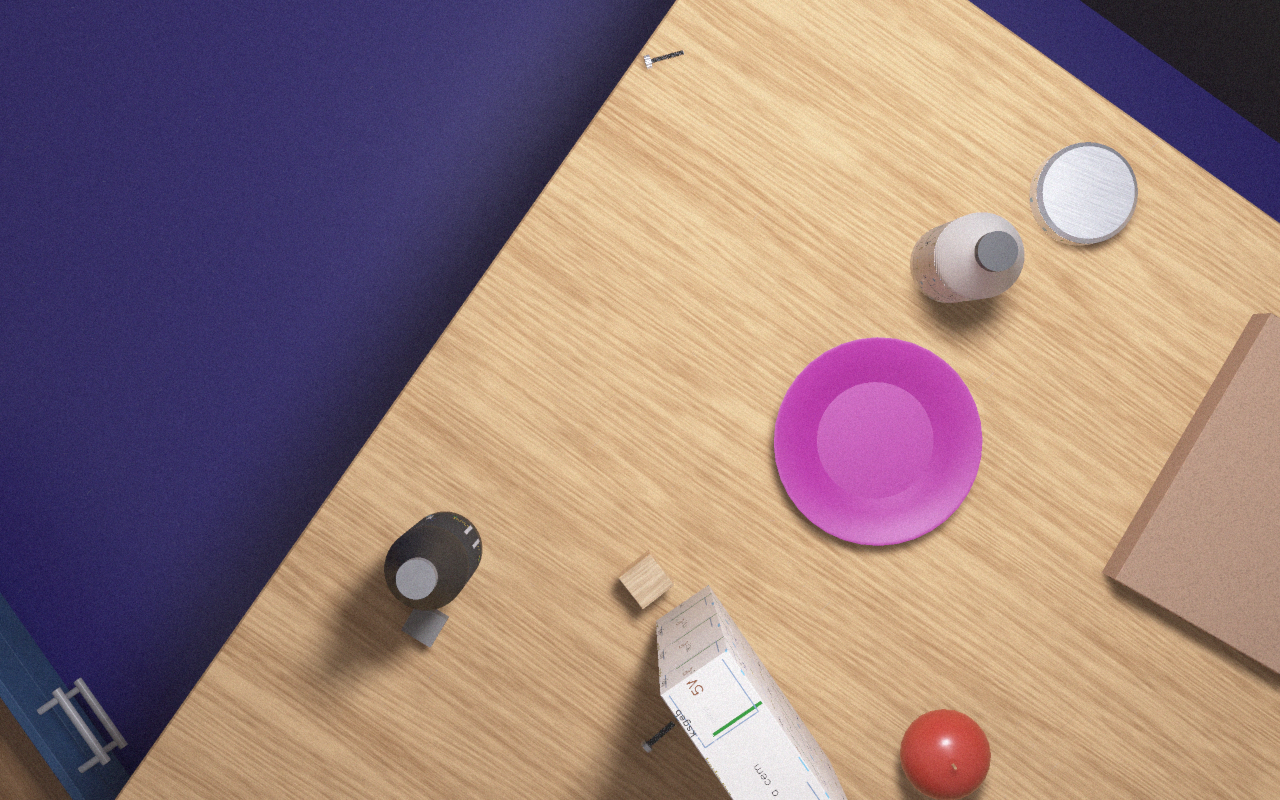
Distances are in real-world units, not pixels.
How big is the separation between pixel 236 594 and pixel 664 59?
40.72 inches

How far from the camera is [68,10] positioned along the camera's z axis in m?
2.08

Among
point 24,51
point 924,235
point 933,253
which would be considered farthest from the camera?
point 24,51

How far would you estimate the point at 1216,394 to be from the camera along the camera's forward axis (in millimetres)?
1396

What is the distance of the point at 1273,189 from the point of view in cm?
209.1

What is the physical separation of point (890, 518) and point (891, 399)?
0.10 metres

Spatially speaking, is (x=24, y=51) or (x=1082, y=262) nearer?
(x=1082, y=262)

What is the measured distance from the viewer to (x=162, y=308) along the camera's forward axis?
209.6 centimetres

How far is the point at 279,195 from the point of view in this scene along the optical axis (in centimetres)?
209.1

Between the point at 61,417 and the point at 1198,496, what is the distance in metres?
1.40

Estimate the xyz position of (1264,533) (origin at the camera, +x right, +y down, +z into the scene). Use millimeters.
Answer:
(523, 112, 1383)

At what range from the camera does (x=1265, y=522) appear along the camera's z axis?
138.2 cm

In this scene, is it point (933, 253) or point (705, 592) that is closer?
point (933, 253)

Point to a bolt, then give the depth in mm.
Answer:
(656, 737), 1424 mm

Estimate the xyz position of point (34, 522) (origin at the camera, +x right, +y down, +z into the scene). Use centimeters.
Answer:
(-77.1, 15.6, 210.5)

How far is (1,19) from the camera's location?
6.836 feet

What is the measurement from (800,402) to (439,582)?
35.1 centimetres

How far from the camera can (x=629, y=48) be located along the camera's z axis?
2.08 m
